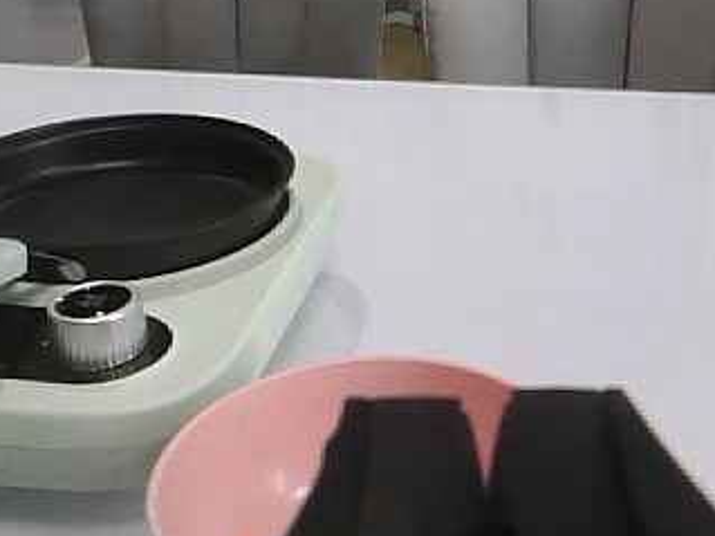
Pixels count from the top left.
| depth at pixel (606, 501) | 95 millimeters |
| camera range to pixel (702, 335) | 528 millimeters |
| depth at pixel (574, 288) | 578 millimeters |
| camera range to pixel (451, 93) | 890 millimeters |
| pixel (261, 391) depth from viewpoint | 390 millimeters |
